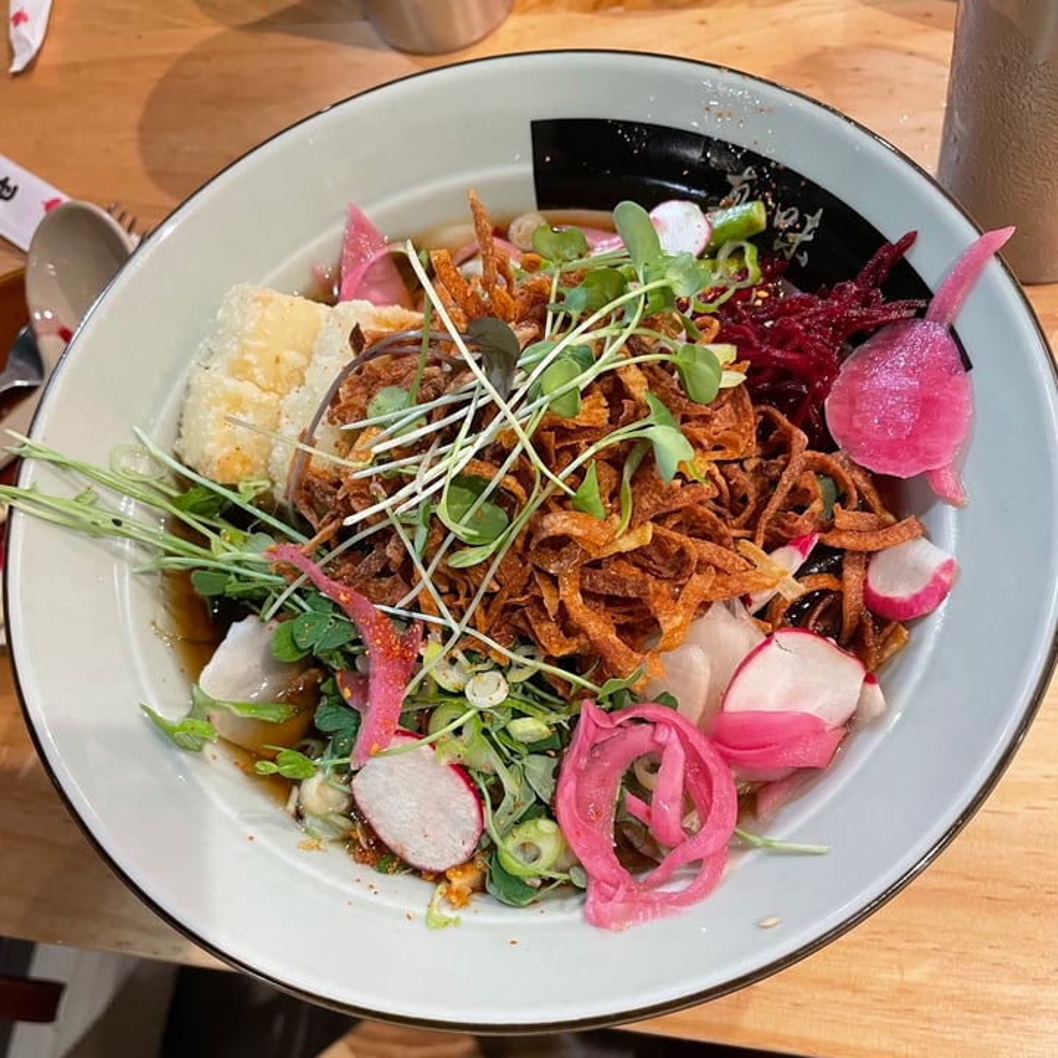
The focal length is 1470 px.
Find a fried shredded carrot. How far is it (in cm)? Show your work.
Pixel: (638, 520)
Endpoints: (312, 463), (916, 534)
Apparent size = sqrt((916 - 312)^2 + (534 - 463)^2) = 608 px
True size ≈ 12.5 cm
Distance = focal length * true size / apparent size = 1470 * 12.5 / 608 = 30.2 cm
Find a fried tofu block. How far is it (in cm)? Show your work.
Pixel: (271, 381)
Endpoints: (191, 466), (344, 301)
Apparent size = sqrt((344 - 191)^2 + (466 - 301)^2) = 225 px
True size ≈ 5.1 cm
Distance = focal length * true size / apparent size = 1470 * 5.1 / 225 = 33.3 cm
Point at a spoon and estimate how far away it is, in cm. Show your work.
Pixel: (72, 265)
Endpoints: (38, 338), (97, 206)
Apparent size = sqrt((97 - 38)^2 + (338 - 206)^2) = 145 px
True size ≈ 3.8 cm
Distance = focal length * true size / apparent size = 1470 * 3.8 / 145 = 38.5 cm
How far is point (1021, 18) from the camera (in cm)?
29.1
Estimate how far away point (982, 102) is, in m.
0.316
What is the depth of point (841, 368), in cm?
31.8
